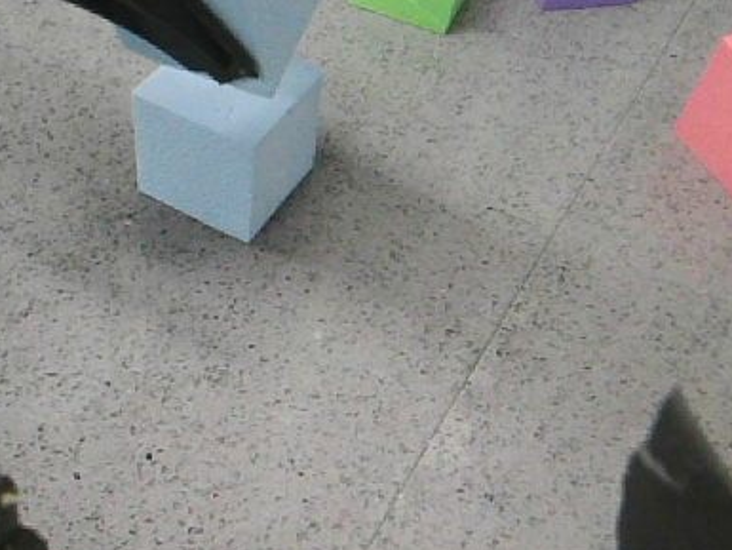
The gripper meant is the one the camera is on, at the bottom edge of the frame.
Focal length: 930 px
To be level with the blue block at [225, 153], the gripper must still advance 28 cm.
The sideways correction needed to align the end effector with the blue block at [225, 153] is 4 cm left.
